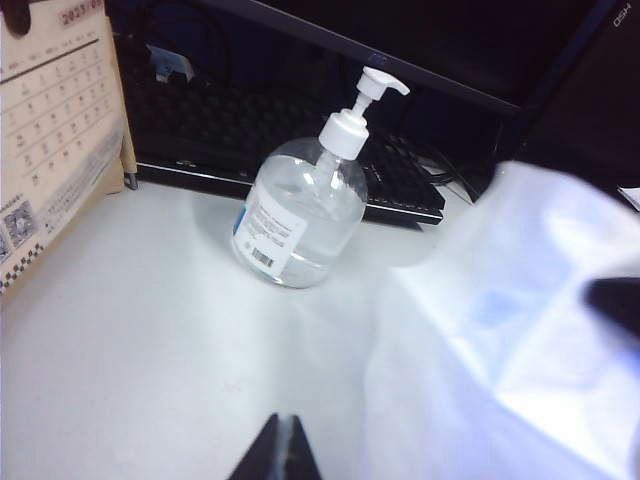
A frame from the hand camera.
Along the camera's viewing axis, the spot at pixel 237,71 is 561 mm out.
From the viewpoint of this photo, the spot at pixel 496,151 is 697 mm away.
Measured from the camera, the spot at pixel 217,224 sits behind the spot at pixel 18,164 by 151 mm.
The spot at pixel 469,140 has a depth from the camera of 800 mm.
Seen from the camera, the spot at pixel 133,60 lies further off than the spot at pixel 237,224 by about 78 mm.
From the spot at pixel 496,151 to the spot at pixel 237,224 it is 493 mm.
